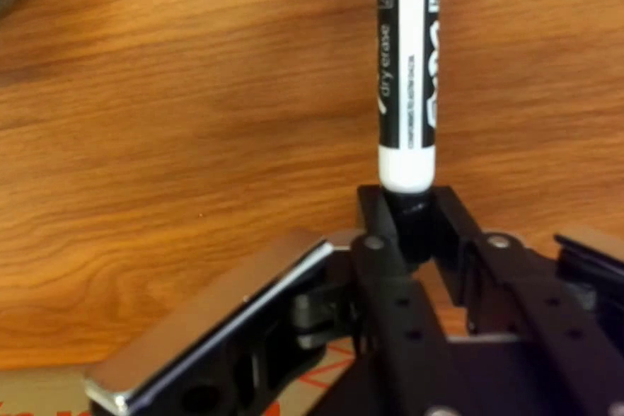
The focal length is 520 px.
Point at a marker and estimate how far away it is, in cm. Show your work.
Pixel: (409, 41)
Edges: (378, 53), (438, 53)
Apparent size = 438 − 378 = 60 px
Actual size ≈ 1.7 cm
Distance from the camera = focal length × actual size / apparent size = 520 × 1.7 / 60 = 14.7 cm
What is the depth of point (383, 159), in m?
0.16
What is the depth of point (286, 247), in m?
0.12
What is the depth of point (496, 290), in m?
0.11
